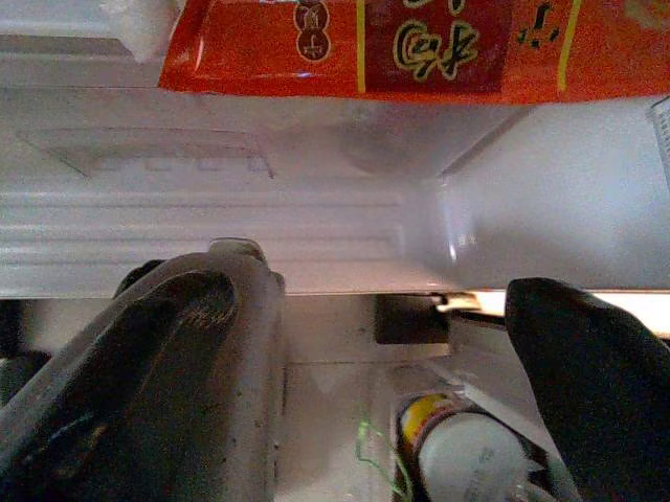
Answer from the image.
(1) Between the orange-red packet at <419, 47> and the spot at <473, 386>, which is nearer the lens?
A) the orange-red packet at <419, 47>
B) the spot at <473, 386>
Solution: A
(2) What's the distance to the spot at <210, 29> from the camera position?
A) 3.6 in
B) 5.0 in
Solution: B
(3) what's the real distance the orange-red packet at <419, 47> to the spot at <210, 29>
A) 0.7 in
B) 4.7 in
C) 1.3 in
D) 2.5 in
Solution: D
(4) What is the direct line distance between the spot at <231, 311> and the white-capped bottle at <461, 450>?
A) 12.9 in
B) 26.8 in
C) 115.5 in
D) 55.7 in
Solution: A
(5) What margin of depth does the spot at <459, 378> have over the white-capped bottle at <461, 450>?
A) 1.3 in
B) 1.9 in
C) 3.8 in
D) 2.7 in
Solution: D
